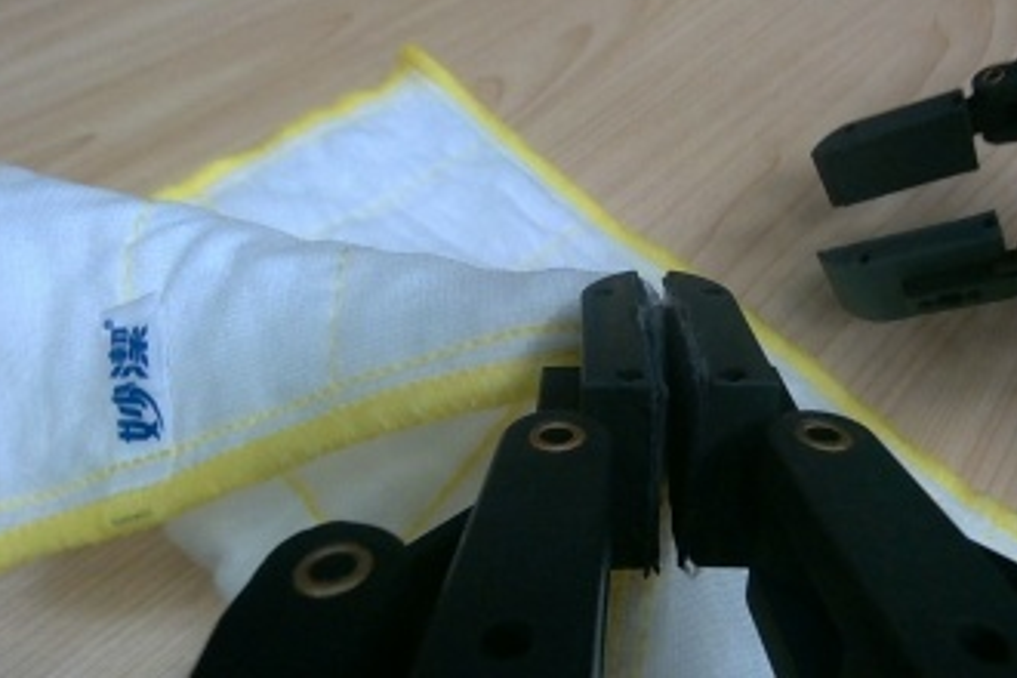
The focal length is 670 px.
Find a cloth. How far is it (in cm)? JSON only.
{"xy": [346, 291], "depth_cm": 13.2}
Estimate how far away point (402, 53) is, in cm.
23.9
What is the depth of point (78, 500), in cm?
11.9
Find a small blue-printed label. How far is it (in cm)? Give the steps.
Position in the image: (137, 368)
Edges: (129, 305), (144, 442)
Size in the image = √((144 - 129)² + (442 - 305)²) = 138 px
Physical size ≈ 2.7 cm
Depth = focal length × physical size / size in the image = 670 × 2.7 / 138 = 13.1 cm
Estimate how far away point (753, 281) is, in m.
0.21
